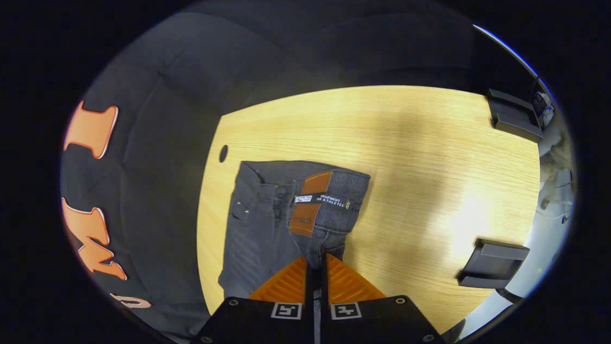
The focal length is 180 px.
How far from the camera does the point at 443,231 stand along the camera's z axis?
132 millimetres

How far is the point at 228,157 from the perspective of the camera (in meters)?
0.420

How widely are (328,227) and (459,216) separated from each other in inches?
5.72

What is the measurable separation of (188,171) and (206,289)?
1.895 feet

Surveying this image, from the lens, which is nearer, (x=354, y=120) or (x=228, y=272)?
(x=354, y=120)

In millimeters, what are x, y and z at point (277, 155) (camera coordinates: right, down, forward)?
(-51, -34, 307)

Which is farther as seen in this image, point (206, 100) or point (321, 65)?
point (321, 65)

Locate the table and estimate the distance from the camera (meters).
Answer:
(426,164), 0.162 meters

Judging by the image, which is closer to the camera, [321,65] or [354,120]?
[354,120]

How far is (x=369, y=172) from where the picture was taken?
7.97 inches

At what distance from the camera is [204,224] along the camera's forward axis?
47.7cm

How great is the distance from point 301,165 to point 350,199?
12.0 cm

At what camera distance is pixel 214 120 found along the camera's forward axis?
525 mm

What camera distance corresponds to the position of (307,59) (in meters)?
0.544

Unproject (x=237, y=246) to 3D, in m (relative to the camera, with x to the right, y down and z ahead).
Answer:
(-0.139, 0.165, 0.298)

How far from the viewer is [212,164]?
48.7 cm

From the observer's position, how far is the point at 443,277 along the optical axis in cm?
11.1

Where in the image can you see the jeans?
(291,207)

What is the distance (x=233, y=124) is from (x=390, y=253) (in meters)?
0.494
